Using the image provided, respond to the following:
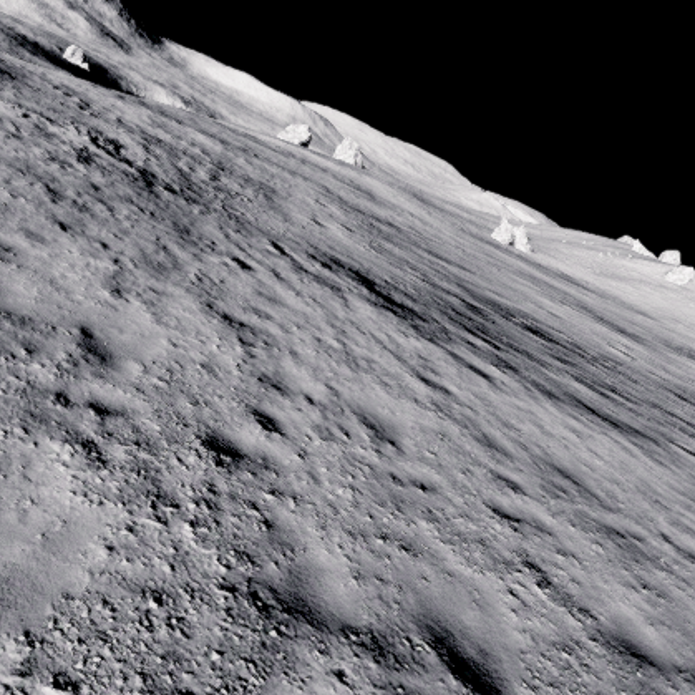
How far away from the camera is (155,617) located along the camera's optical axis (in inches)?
159

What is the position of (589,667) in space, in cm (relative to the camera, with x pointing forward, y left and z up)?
(529, -252, -332)

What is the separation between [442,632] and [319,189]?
37.4 m

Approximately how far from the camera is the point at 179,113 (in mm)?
45800

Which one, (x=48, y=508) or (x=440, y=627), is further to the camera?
(x=440, y=627)

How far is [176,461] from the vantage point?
5.75 m

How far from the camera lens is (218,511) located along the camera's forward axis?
5.31 m

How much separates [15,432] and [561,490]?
7998 mm

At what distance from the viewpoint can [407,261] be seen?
26.3 m

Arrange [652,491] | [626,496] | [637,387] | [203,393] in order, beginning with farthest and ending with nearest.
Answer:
[637,387]
[652,491]
[626,496]
[203,393]

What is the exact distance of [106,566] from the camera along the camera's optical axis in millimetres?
4286

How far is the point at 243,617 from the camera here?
432cm

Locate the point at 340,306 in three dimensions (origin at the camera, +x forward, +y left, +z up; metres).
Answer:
(13.91, 0.13, 1.08)

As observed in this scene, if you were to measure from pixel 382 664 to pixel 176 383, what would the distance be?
4342 millimetres

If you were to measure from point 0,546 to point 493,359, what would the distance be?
13.4 metres

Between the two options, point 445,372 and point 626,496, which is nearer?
point 626,496

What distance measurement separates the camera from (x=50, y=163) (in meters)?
14.6

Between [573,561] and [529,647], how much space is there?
2191mm

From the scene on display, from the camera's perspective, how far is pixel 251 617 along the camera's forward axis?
171 inches

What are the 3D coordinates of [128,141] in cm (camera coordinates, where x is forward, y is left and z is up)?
(2274, 896, 849)

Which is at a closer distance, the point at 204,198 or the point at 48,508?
the point at 48,508

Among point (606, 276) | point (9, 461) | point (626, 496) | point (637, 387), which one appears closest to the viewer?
point (9, 461)

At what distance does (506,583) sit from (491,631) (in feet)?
2.97
